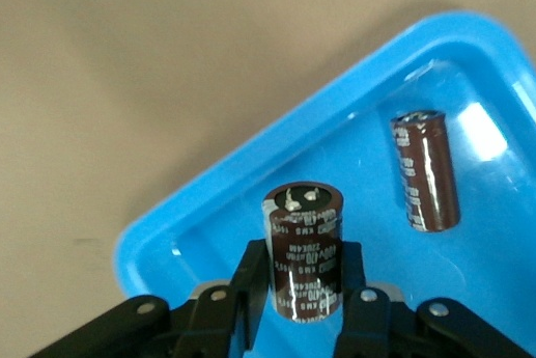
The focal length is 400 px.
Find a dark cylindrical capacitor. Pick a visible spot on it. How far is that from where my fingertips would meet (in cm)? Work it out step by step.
Where the fingertips would meet: at (303, 278), depth: about 16.4 cm
Dark cylindrical capacitor: at (303, 210), depth: about 14.8 cm
Forward = object depth - fingertip depth = 14.8 - 16.4 = -1.6 cm
Right of the fingertips: about 0.1 cm
Down from the fingertips: about -3.2 cm
Distance = sqrt(forward^2 + right^2 + down^2) = sqrt((-1.6)^2 + 0.1^2 + (-3.2)^2) = 3.6 cm
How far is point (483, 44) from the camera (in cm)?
18.9
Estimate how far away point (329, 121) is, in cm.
20.8
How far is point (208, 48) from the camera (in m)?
0.237
